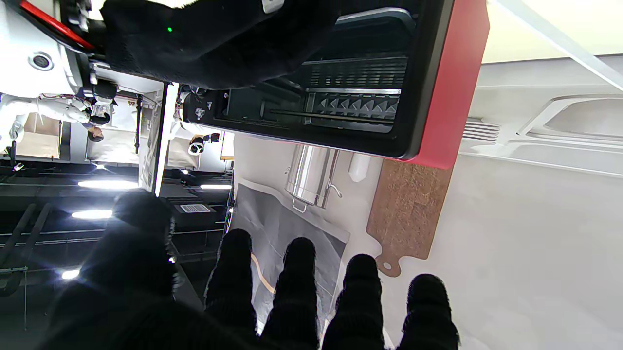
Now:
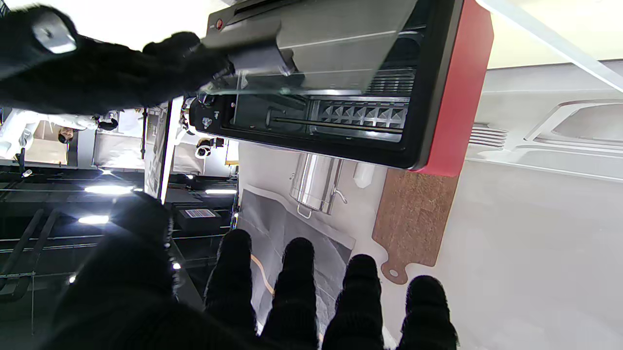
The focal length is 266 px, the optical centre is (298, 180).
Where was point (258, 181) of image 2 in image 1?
[253, 175]
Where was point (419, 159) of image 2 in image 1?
[410, 148]
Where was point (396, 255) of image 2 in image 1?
[390, 248]
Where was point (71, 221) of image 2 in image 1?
[64, 216]
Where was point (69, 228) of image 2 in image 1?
[62, 223]
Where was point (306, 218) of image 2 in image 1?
[301, 212]
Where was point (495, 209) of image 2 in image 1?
[487, 203]
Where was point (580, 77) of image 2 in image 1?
[575, 71]
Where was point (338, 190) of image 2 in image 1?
[333, 184]
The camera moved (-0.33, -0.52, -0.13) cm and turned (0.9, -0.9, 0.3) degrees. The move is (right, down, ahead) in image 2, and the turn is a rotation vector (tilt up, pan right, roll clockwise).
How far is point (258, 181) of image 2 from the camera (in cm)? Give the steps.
In image 1: (253, 175)
Lens distortion: small
With the camera's turn undone = (253, 175) rotated by (-0.9, 0.9, -0.3) degrees = (257, 179)
Disparity in y = 179 - 181 = -2 px, too small to triangulate
Depth: about 99.1 cm
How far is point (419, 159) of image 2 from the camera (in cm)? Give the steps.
In image 1: (410, 148)
Lens distortion: small
With the camera's turn undone = (410, 148) rotated by (-0.9, 0.9, -0.3) degrees = (415, 151)
Disparity in y = 151 - 159 = -8 px, too small to triangulate
Depth: about 18.9 cm
